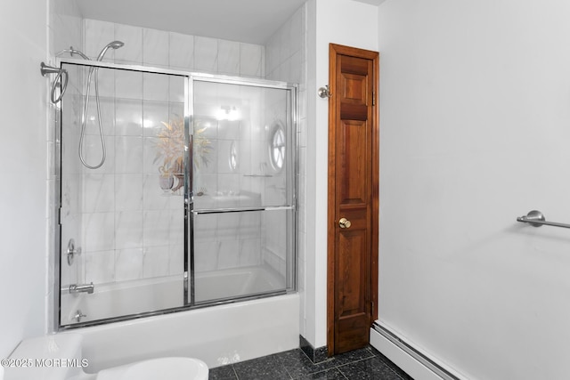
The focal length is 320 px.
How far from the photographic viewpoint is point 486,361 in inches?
61.4

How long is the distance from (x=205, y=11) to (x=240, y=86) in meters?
0.71

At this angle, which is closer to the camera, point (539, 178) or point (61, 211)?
point (539, 178)

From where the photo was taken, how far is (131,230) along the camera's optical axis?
2521 millimetres

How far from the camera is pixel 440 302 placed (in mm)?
1811

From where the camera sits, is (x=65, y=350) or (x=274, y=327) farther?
(x=274, y=327)

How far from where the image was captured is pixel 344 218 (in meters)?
2.18

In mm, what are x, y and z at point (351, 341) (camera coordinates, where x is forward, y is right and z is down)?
(2236, 457, 1043)

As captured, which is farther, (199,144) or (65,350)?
(199,144)

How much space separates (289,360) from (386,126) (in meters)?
1.68

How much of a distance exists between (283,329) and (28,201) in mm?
1658

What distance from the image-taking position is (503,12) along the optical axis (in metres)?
1.46

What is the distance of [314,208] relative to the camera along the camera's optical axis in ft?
6.96

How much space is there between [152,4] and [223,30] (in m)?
0.60

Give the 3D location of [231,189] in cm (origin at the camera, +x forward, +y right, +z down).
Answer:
(214, -36, -1)

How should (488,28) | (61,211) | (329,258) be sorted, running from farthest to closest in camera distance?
(329,258)
(61,211)
(488,28)

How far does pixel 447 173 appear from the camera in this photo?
1754 millimetres

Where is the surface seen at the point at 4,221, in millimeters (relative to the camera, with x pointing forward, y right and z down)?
(1223, -1055, 117)

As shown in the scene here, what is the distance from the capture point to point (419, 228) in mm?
1947

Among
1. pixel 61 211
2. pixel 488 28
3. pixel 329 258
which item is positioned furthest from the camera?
pixel 329 258

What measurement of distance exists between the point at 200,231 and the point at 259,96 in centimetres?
99

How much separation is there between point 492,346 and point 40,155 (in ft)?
7.73

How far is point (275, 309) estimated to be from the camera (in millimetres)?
2219
